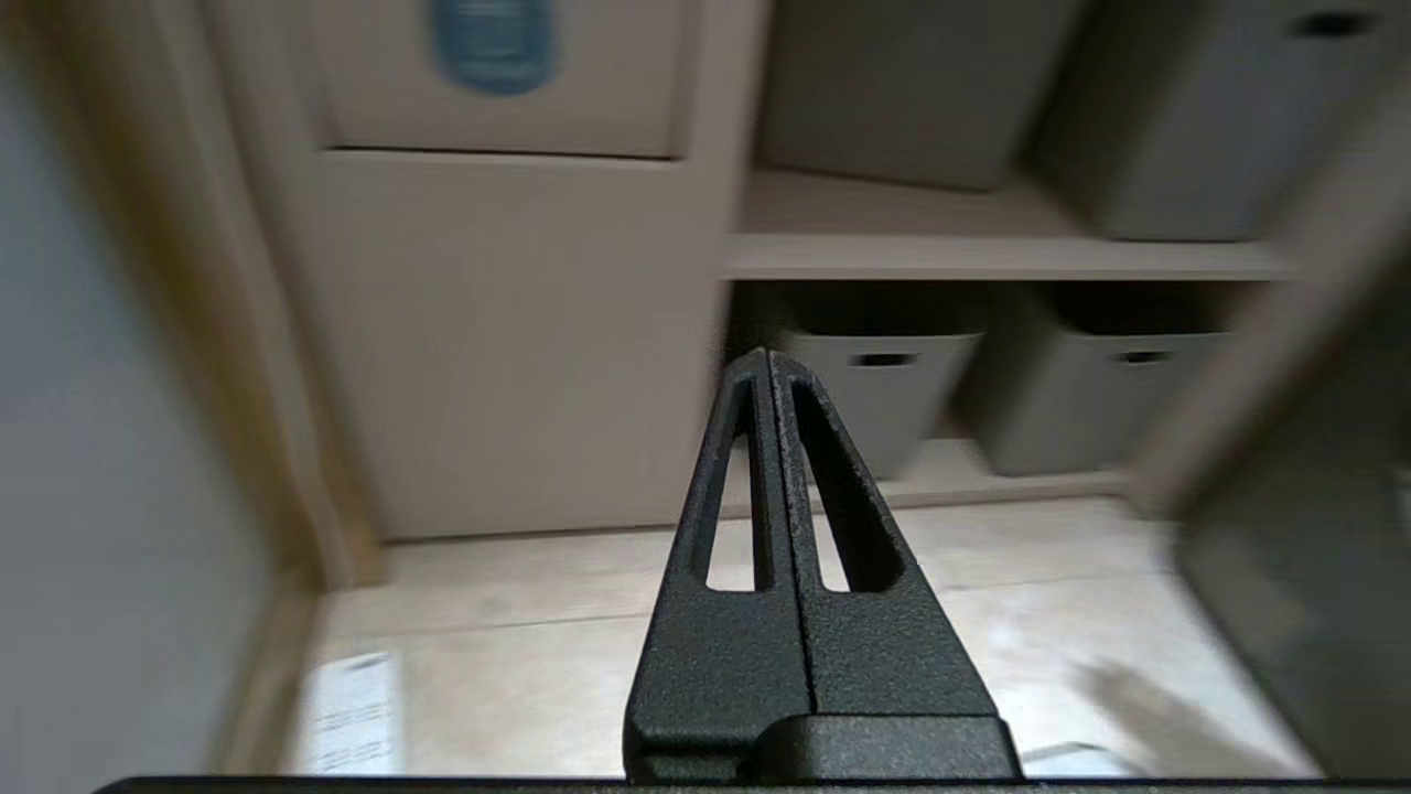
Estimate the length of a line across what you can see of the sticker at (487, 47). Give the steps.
True size: about 8.8 cm
Endpoints: (435, 47), (552, 47)
Size in pixels = 552 - 435 = 117 px
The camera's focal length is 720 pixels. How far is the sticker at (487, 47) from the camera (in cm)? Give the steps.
Depth = focal length * true size / size in pixels = 720 * 8.8 / 117 = 54.2 cm
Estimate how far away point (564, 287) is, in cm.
70.7
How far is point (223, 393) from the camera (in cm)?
63.6
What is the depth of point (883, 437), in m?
0.999
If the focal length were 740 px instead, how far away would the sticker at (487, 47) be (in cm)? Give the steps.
Depth = focal length * true size / size in pixels = 740 * 8.8 / 117 = 55.7 cm
